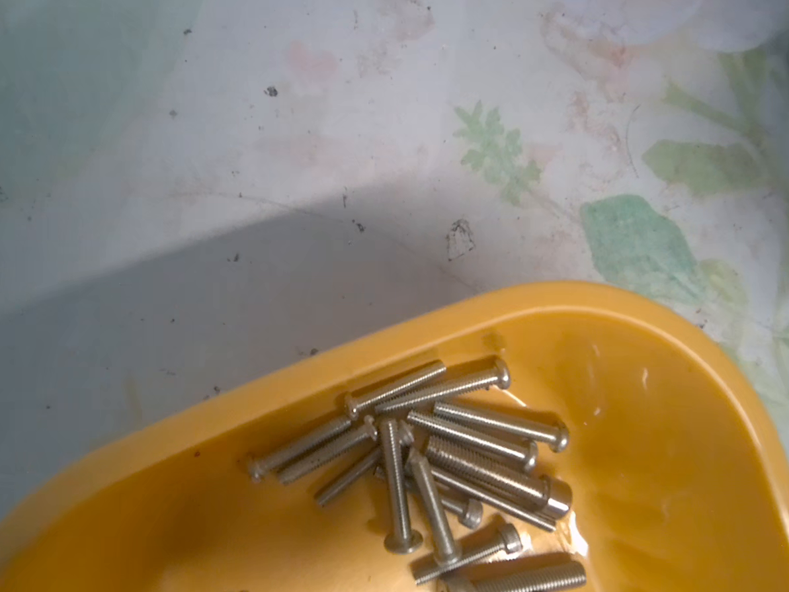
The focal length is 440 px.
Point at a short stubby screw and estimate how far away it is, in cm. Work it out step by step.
Pixel: (367, 400)
Endpoints: (344, 409), (441, 361)
Span in pixels = √((441 − 344)² + (409 − 361)²) = 108 px
Real span ≈ 3.2 cm
Depth = focal length × real span / span in pixels = 440 × 3.2 / 108 = 13.0 cm
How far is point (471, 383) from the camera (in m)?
0.139
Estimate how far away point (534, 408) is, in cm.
14.5
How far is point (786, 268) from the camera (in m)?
0.162
